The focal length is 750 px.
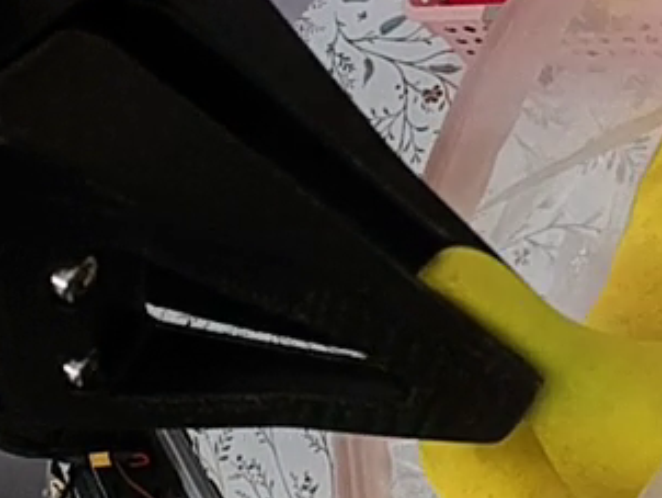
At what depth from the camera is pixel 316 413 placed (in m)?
0.108

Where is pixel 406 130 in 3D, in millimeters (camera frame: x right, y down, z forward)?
(55, -86, 536)

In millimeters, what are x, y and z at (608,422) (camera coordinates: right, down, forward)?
(41, 26, 104)

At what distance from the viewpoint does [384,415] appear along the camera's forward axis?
0.106 m

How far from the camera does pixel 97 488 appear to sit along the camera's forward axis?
0.565m

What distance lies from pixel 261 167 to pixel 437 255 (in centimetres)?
2.9

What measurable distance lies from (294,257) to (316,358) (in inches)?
1.14

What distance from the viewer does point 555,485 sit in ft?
0.379

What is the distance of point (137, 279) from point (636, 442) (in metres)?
0.078

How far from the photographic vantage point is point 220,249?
8.4 centimetres

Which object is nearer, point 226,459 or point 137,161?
point 137,161

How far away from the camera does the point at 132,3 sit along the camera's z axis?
3.82 inches

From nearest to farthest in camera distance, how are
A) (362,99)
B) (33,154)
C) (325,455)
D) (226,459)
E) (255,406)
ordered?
1. (33,154)
2. (255,406)
3. (325,455)
4. (226,459)
5. (362,99)

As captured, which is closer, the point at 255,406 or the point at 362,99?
the point at 255,406

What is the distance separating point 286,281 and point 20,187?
1.27 inches

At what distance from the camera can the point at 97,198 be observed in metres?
0.078

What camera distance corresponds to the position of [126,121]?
82 millimetres

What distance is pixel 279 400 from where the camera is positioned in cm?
10.8

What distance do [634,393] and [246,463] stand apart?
1.447 ft

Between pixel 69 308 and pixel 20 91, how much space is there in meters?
0.033

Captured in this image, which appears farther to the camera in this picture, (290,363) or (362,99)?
(362,99)

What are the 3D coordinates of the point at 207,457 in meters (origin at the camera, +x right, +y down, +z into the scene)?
(-0.093, 0.155, 0.538)

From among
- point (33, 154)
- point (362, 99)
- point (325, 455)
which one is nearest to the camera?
point (33, 154)
